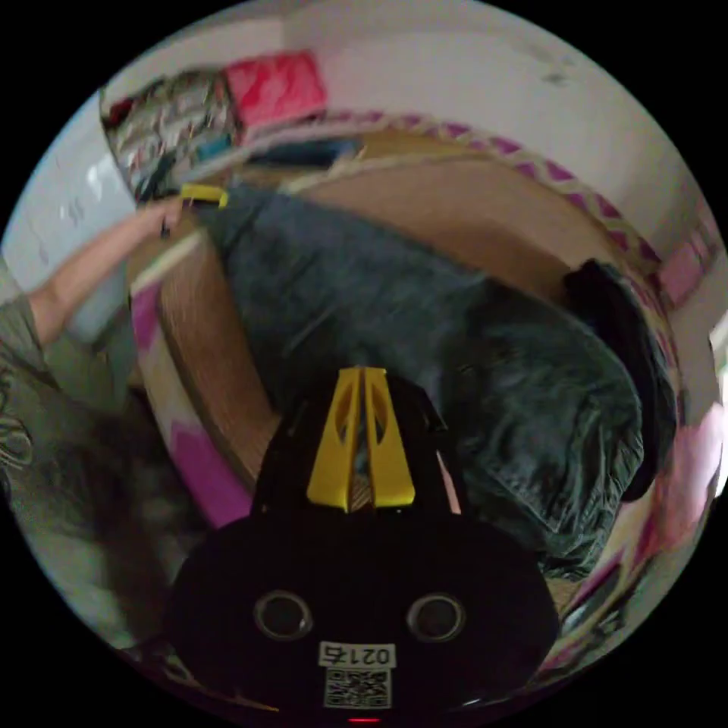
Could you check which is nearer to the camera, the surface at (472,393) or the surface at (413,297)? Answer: The surface at (472,393).
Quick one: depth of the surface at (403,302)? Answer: 23.9 cm.
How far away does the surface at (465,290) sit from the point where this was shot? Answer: 24.7 cm.
